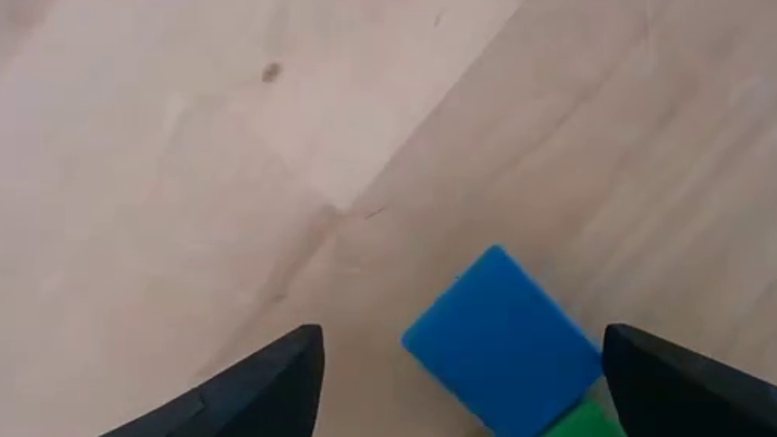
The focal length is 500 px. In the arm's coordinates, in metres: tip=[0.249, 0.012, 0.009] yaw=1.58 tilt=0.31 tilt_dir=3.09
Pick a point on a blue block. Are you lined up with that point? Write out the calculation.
Blue block: pixel (496, 339)
Where the gripper would land: (458, 350)
Error right in the picture ≈ 0.009 m
Error up in the picture ≈ 0.002 m
Picture right, in the arm's axes = (cos(yaw), sin(yaw)) = (cos(1.58), sin(1.58)) = (-0.009, 1.000)
Picture up, in the arm's axes = (-sin(yaw), cos(yaw)) = (-1.000, -0.009)
Move = error right · picture right + error up · picture up = 0.009 · (-0.009, 1.000) + 0.002 · (-1.000, -0.009) = (-0.002, 0.009) m
New position = tip + move = (0.249, 0.012) + (-0.002, 0.009) = (0.247, 0.021) m
Distance to move = √((-0.002)² + 0.009²) = 0.009 m
Lined up (within 0.02 m)? 0.009 < 0.02, so yes
